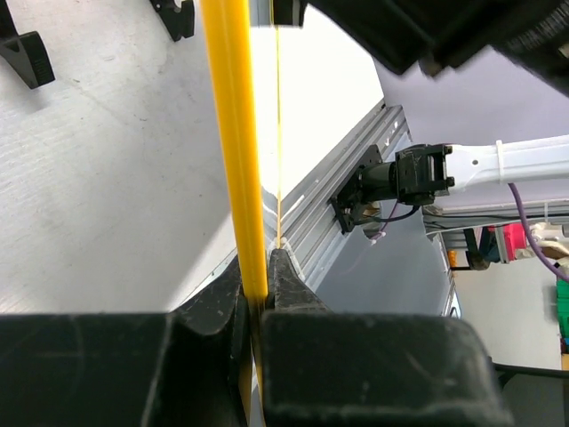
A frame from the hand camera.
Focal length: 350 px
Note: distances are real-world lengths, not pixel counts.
The distance from the spot at pixel (381, 33) to the spot at pixel (54, 56) is 9.1 inches.
The vector from the spot at pixel (498, 273) to the spot at pixel (339, 292) has a length of 103.7 inches.
From the viewpoint of this photo, the spot at pixel (521, 280) is 99.6 inches away.
The spot at pixel (381, 33) appears at a camera distance of 7.0 inches.
Between the spot at pixel (521, 280) and the spot at pixel (492, 245), the distance is 52.2 inches.
